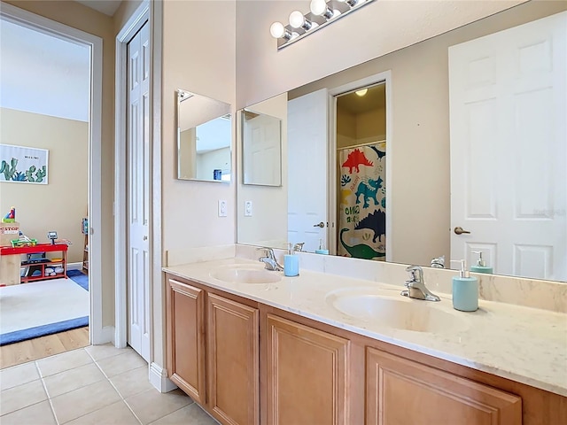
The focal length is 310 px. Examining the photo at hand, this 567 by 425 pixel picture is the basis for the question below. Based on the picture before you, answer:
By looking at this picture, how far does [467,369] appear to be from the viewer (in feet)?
2.27

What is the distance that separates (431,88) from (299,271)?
1.04m

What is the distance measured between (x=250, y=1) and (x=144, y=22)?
30.0 inches

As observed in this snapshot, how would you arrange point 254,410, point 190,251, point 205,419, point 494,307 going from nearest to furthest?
point 494,307, point 254,410, point 205,419, point 190,251

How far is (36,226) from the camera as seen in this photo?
16.9 ft

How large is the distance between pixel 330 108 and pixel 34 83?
4.17m

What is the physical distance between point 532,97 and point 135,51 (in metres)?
2.51

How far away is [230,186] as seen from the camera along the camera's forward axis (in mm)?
2127

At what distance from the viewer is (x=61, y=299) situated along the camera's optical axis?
144 inches

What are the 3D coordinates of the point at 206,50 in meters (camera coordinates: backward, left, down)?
(-2.00, 0.50, -1.06)

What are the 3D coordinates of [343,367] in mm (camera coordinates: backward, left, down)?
(-925, -180, 468)

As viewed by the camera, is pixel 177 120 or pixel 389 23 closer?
pixel 389 23

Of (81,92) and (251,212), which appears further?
(81,92)

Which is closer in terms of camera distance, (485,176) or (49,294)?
(485,176)

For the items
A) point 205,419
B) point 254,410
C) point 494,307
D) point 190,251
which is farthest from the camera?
point 190,251

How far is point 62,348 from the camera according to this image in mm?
2414

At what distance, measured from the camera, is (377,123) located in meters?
1.43

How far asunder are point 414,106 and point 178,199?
1363 mm

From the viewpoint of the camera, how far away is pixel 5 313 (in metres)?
3.16

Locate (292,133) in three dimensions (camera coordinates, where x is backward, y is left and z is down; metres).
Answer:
(-1.85, -0.06, -0.48)

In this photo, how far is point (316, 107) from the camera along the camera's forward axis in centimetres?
170

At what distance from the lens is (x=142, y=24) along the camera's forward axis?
85.7 inches

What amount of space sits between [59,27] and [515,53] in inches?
113
